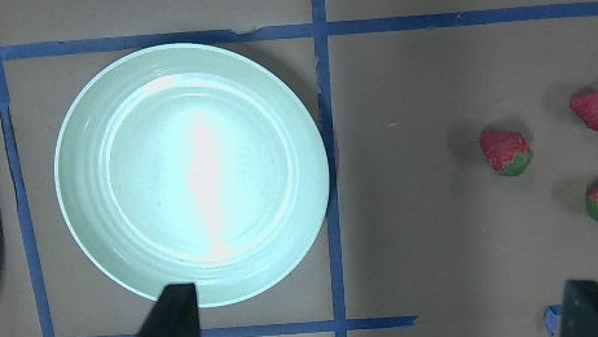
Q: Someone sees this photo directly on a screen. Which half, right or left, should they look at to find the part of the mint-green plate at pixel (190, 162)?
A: left
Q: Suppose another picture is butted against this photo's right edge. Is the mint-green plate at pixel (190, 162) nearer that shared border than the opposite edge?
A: no
